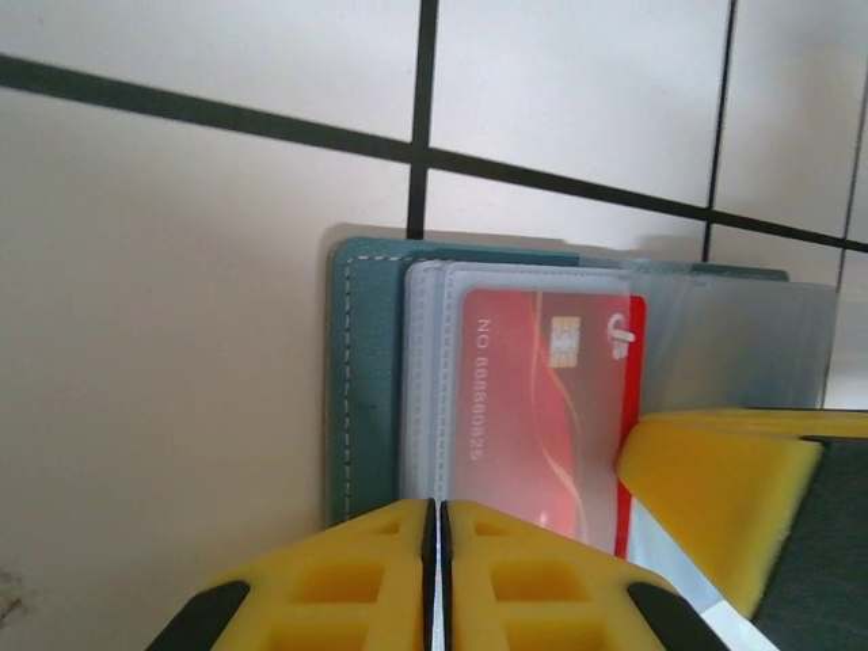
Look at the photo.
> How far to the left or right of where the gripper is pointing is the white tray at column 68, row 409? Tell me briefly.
I can't find the white tray in this picture.
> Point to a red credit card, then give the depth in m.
column 544, row 408, 0.110 m
